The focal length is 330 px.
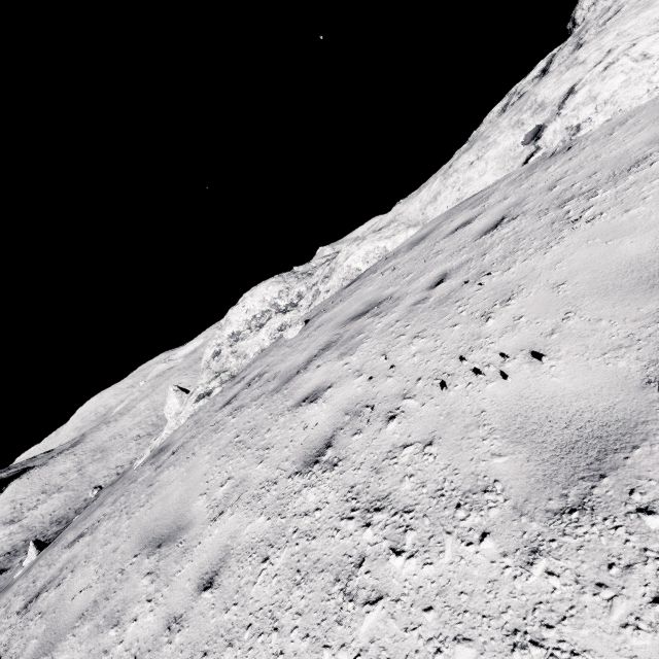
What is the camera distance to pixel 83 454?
59562mm

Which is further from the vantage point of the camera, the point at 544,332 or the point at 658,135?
the point at 658,135

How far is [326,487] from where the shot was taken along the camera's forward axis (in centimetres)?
285

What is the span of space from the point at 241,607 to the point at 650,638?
2440mm

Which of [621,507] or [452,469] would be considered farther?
[452,469]

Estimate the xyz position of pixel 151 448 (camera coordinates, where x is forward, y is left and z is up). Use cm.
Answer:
(920, 496, -332)

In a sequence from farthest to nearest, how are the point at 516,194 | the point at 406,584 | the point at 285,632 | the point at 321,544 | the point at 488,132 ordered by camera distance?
the point at 488,132 > the point at 516,194 > the point at 321,544 > the point at 285,632 > the point at 406,584

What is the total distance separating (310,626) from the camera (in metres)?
2.05

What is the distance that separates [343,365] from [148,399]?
7495 cm

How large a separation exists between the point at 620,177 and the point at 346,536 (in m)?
4.64

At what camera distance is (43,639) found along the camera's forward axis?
152 inches

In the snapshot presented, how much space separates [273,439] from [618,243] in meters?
3.97

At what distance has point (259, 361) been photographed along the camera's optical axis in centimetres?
819

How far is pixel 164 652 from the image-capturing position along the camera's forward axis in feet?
8.61

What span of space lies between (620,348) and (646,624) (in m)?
1.48

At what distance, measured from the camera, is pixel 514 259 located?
3.72 m

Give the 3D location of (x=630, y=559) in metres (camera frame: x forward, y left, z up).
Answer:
(1.40, -1.28, -0.98)

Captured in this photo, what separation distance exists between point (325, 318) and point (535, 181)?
4.37m

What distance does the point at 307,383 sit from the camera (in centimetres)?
471

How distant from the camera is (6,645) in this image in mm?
4484

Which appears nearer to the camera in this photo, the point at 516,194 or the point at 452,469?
the point at 452,469

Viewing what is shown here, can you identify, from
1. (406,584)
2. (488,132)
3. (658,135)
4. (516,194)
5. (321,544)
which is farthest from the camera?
(488,132)

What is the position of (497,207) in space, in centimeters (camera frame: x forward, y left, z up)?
(552, -282, 204)
